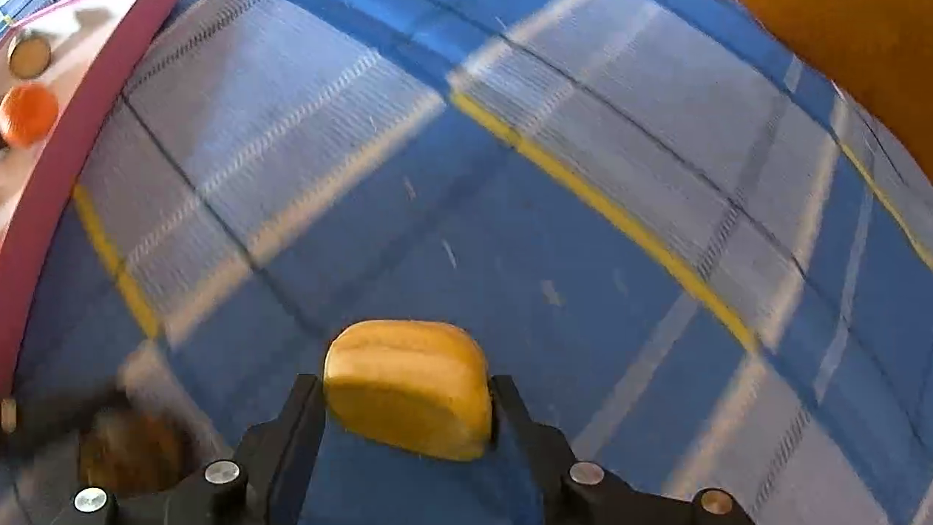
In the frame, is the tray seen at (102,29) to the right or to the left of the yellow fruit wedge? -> left
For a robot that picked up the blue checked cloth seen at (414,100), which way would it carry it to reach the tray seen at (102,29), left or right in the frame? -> left
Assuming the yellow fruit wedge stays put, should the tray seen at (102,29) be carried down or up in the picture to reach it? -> down
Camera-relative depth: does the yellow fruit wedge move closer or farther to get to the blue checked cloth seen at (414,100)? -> farther
